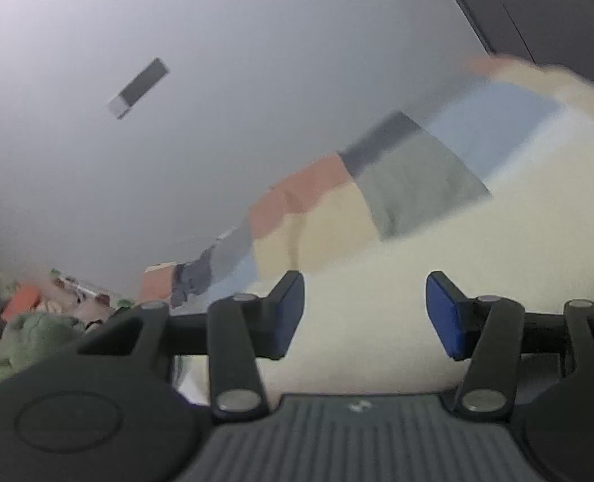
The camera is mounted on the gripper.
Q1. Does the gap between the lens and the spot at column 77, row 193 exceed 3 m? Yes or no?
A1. No

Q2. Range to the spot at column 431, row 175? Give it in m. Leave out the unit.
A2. 0.56

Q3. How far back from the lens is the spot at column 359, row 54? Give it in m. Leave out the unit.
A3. 1.65

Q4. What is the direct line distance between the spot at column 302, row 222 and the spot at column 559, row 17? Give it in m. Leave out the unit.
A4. 1.01

